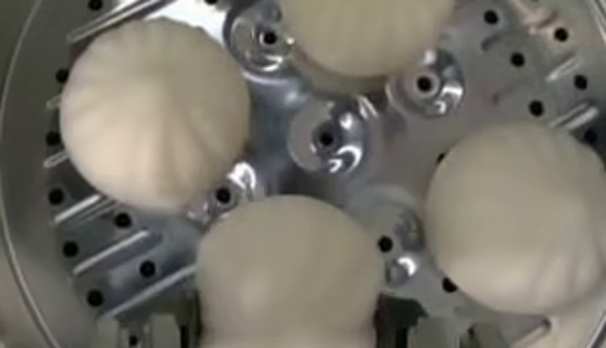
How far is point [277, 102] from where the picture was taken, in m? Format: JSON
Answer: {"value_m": 0.276}
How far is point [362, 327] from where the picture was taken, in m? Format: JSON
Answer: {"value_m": 0.234}
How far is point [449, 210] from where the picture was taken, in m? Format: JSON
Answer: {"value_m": 0.254}
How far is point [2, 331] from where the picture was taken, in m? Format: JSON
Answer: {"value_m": 0.206}
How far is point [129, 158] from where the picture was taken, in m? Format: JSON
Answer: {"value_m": 0.229}
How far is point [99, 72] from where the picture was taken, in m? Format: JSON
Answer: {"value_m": 0.231}
